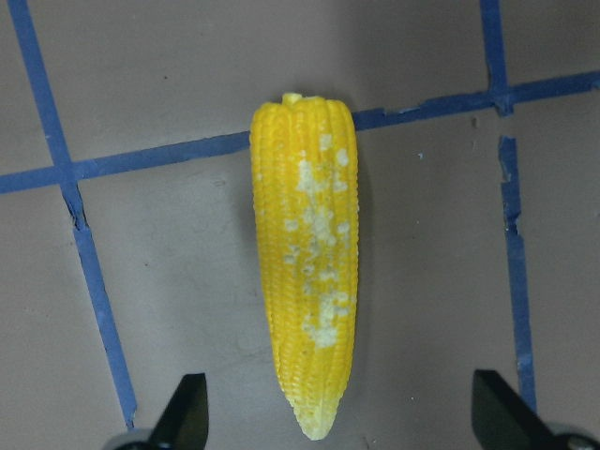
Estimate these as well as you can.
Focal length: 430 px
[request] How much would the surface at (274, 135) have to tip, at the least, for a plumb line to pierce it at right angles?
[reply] 28 degrees
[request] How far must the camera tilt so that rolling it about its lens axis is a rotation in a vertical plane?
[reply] 79 degrees
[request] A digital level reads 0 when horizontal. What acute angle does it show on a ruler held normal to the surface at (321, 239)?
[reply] 81 degrees
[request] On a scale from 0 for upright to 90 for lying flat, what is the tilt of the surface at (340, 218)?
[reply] 61 degrees
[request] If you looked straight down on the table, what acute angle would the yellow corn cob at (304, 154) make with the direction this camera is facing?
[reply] 0 degrees
